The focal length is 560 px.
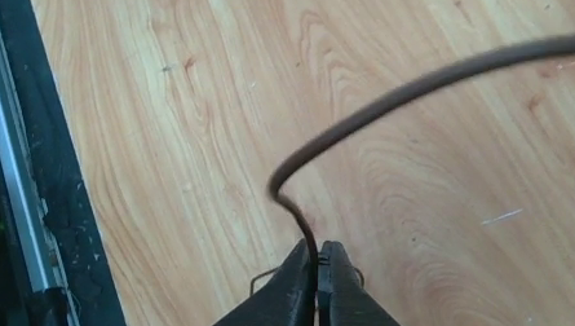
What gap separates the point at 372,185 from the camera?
0.305 meters

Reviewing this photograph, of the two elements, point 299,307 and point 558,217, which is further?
point 558,217

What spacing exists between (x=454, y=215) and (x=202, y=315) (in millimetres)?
148

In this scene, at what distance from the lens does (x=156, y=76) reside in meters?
0.363

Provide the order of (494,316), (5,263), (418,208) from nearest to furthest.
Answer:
(494,316), (418,208), (5,263)

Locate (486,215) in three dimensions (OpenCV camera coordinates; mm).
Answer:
(105, 28, 283)

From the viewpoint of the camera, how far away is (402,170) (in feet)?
0.993

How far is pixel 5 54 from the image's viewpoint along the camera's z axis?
1.392 feet

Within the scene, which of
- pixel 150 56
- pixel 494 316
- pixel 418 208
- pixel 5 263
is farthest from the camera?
pixel 150 56

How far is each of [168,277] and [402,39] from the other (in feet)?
0.633

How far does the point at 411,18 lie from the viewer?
0.328m

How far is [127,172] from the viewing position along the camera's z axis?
0.348 metres

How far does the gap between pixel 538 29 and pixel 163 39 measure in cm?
23.1

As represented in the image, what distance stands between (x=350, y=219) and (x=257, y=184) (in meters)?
0.058

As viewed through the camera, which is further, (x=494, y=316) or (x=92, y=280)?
(x=92, y=280)

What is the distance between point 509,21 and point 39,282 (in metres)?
0.315

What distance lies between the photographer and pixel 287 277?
0.373 ft

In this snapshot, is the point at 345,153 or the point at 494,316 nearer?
the point at 494,316

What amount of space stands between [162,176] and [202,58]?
78 millimetres

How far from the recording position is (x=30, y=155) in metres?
0.393

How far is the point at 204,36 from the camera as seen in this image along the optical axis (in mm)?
362

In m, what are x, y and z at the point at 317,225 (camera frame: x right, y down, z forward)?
(0.017, 0.035, 0.306)

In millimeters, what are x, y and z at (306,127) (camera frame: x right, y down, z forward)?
(12, -20, 325)
